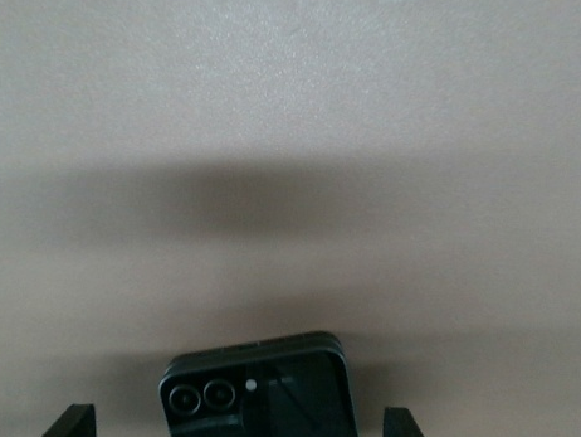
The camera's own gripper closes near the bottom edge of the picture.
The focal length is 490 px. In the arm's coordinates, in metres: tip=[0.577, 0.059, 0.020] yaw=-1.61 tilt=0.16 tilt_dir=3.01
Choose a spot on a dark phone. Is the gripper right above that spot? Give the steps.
Dark phone: at (268, 436)
Spot straight below the gripper: (244, 392)
Error right in the image ≈ 0.009 m
Error up in the image ≈ -0.018 m
Image right, in the arm's axes = (cos(yaw), sin(yaw)) = (cos(-1.61), sin(-1.61)) = (-0.039, -0.999)
Image up, in the arm's axes = (-sin(yaw), cos(yaw)) = (0.999, -0.039)
Move = error right · image right + error up · image up = 0.009 · (-0.039, -0.999) + (-0.018) · (0.999, -0.039) = (-0.018, -0.008) m
Goal = tip + move = (0.577, 0.059) + (-0.018, -0.008) = (0.559, 0.051) m
Distance to move = √((-0.018)² + (-0.008)²) = 0.01970 m
Lined up (within 0.02 m)? 0.01970 < 0.02, so yes
